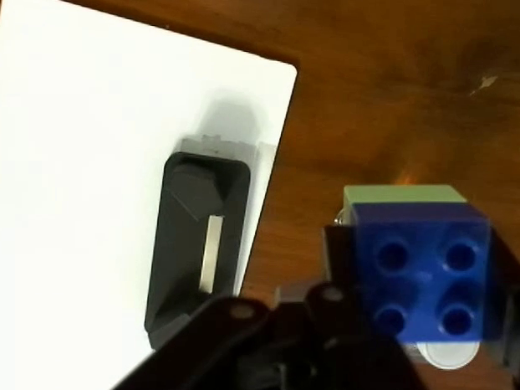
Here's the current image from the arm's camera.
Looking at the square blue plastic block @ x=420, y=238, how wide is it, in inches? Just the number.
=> 1.2
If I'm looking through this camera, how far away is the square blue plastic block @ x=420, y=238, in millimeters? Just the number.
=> 144
